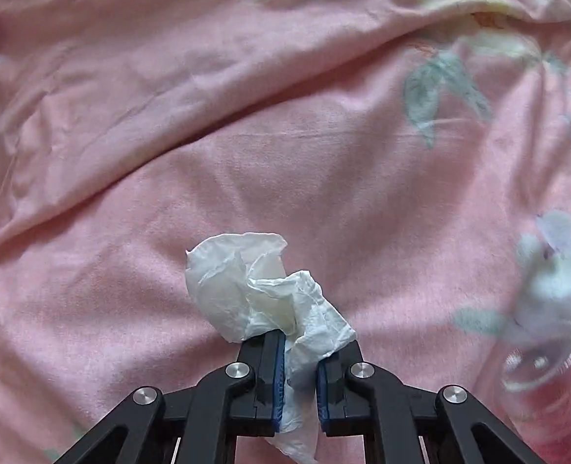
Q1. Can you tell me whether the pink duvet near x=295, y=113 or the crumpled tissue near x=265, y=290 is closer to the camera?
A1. the crumpled tissue

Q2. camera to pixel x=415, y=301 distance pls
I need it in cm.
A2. 9.9 cm

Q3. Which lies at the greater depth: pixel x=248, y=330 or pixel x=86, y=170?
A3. pixel x=86, y=170

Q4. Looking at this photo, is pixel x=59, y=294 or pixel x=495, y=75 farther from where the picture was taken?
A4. pixel x=495, y=75

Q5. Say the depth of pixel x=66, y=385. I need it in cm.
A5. 8.9 cm

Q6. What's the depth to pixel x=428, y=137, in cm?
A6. 11.7 cm

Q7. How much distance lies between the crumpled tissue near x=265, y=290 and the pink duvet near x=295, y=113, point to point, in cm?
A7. 7.6 cm

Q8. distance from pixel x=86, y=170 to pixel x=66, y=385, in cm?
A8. 10.0 cm

